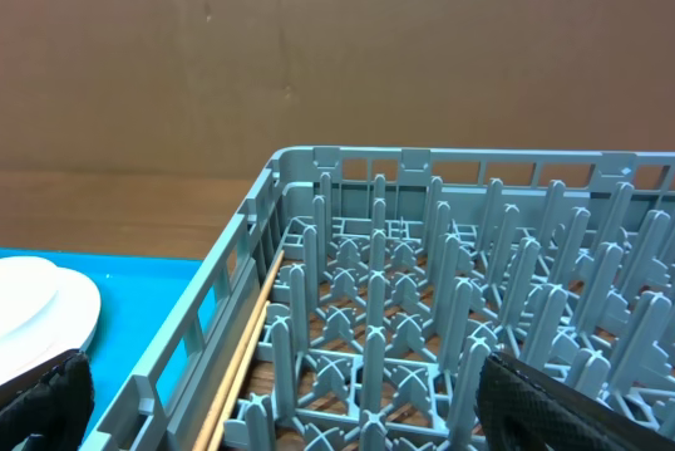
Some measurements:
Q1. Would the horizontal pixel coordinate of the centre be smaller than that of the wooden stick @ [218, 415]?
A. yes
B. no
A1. B

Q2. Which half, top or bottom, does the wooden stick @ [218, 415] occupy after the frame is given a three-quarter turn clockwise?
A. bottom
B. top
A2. A

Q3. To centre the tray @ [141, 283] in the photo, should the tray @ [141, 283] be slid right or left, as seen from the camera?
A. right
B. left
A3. A

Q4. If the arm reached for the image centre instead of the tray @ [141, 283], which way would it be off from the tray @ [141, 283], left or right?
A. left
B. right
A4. B

